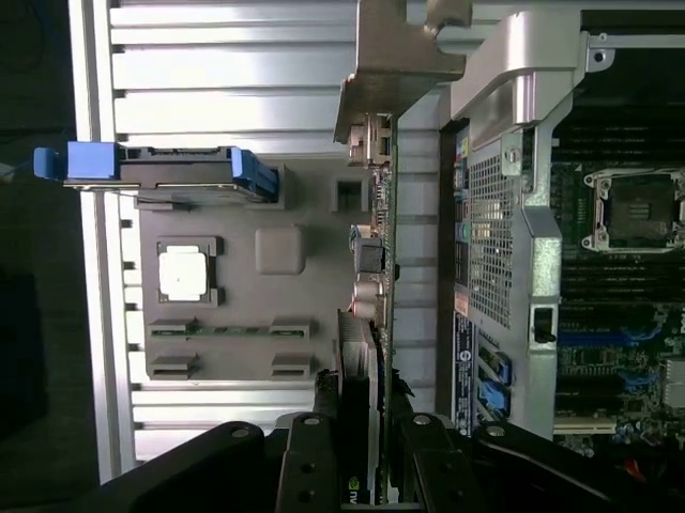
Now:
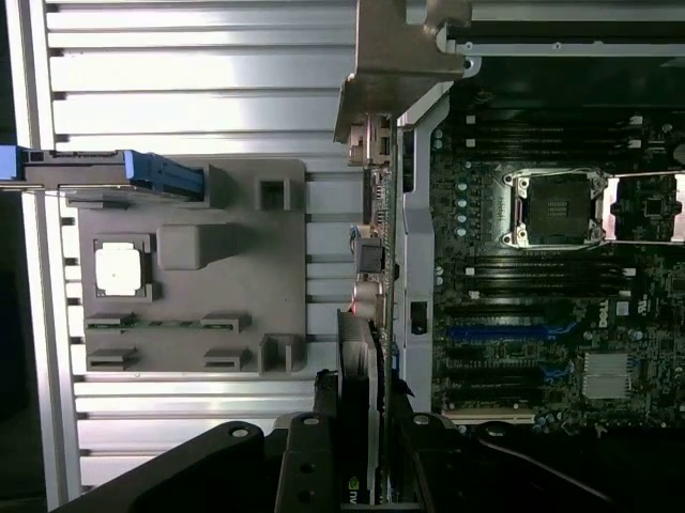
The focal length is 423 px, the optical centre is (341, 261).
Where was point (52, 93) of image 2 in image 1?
[114, 91]
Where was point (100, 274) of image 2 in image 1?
[163, 278]
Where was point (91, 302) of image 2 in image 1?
[153, 308]
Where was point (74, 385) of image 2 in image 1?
[131, 393]
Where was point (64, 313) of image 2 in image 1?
[122, 319]
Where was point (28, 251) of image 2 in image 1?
[86, 255]
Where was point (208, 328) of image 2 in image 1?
[276, 335]
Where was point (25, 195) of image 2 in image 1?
[84, 196]
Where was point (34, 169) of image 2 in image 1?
[131, 167]
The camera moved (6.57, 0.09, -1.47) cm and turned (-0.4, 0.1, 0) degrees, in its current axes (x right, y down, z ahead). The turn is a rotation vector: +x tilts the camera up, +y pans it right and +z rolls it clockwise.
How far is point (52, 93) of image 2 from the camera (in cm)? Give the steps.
In image 1: (114, 91)
Lens distortion: small
With the camera's turn undone = (114, 91) rotated by (0.4, -0.1, 0) degrees = (112, 87)
Parallax in x = 112 − 52 = 60 px
Pixels from centre = 112 − 341 = -229 px
Depth = (focal length × move right − pixels from centre × move ahead) ÷ parallax = (423 × 6.57 − (-229) × (-1.47)) ÷ 60 = (2779.11 − 336.63) ÷ 60 = 2442.48 ÷ 60 = 40.7 cm
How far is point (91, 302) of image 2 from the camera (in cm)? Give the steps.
In image 1: (153, 308)
Lens distortion: small
With the camera's turn undone = (153, 308) rotated by (0.4, -0.1, 0) degrees = (152, 305)
Parallax in x = 152 − 91 = 61 px
Pixels from centre = 152 − 341 = -189 px
Depth = (focal length × move right − pixels from centre × move ahead) ÷ parallax = (423 × 6.57 − (-189) × (-1.47)) ÷ 61 = (2779.11 − 277.83) ÷ 61 = 2501.28 ÷ 61 = 41.0 cm
